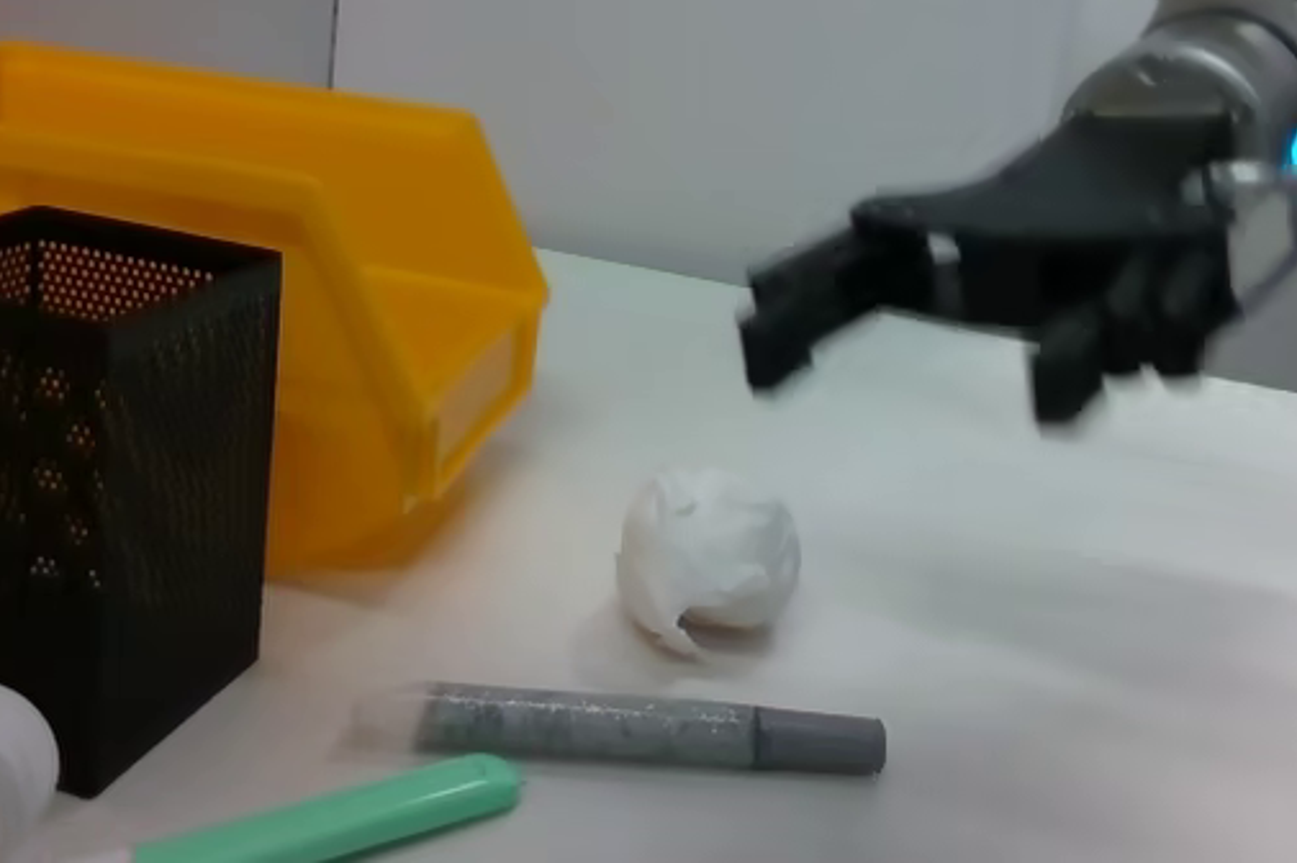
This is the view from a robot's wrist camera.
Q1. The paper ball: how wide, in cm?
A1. approx. 5.1 centimetres

